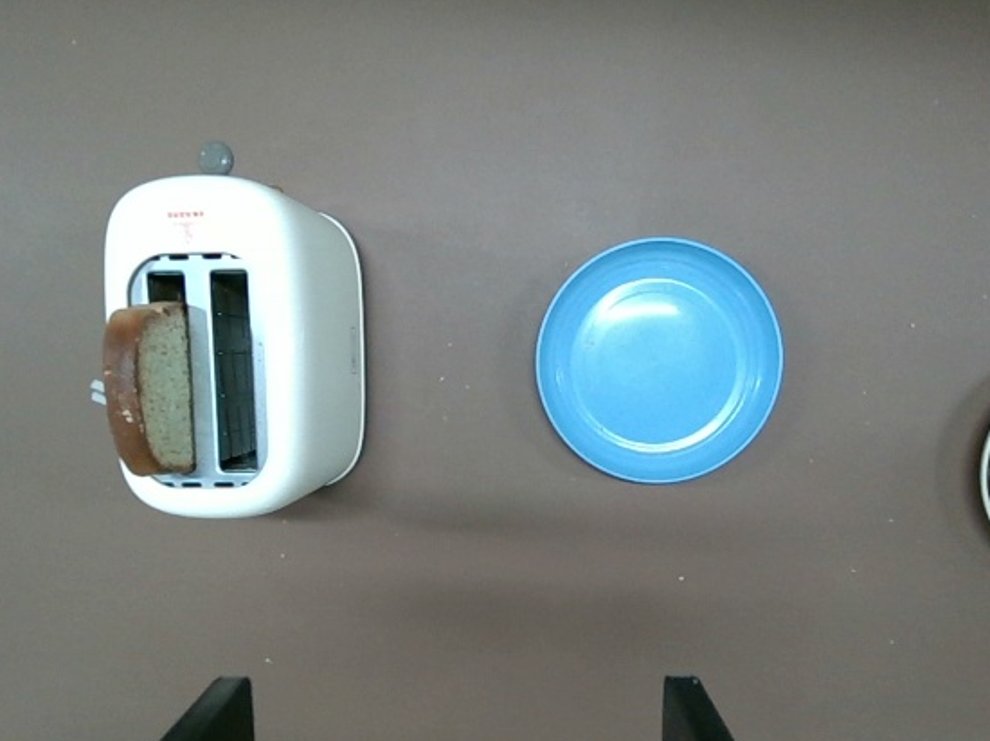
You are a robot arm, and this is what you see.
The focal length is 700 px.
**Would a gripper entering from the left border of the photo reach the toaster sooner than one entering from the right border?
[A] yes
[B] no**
[A] yes

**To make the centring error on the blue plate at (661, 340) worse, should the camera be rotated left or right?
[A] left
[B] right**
[A] left

